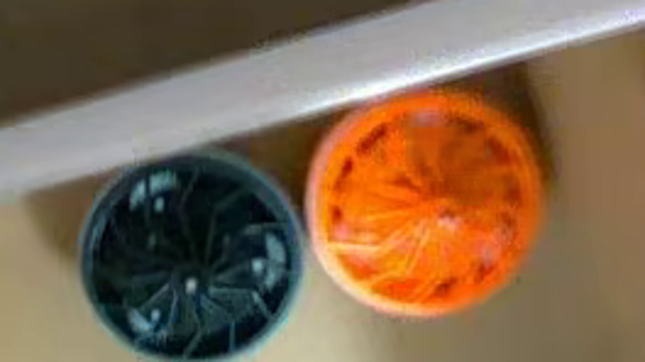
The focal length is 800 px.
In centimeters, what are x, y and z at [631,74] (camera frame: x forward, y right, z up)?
(17.5, 6.1, 2.2)

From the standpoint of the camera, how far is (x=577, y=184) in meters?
0.207

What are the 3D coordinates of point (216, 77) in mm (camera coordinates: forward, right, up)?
(184, -25, 24)

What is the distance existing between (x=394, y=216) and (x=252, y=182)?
0.033 metres

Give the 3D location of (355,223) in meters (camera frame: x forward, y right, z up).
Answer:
(0.183, 0.007, -0.010)

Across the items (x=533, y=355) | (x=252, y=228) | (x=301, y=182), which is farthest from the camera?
(x=533, y=355)

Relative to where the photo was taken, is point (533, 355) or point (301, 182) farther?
point (533, 355)

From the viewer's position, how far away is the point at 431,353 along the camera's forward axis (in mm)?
221

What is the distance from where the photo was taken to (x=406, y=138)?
183 millimetres

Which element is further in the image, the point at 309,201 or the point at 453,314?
the point at 453,314

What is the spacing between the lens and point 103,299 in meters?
0.178

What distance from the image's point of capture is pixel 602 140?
7.55 inches

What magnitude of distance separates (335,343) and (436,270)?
43 millimetres

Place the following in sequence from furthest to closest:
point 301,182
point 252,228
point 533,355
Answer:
point 533,355 → point 301,182 → point 252,228

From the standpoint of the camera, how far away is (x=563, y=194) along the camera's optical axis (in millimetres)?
214

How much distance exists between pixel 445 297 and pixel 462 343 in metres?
0.037

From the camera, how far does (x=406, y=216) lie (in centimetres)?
18.4

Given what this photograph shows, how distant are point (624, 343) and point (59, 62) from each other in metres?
0.155

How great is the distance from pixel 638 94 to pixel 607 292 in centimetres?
5.8

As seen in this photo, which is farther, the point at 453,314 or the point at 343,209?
the point at 453,314

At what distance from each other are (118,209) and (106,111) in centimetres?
2.3

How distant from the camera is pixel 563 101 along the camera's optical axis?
20.1cm

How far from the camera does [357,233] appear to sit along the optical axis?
184mm
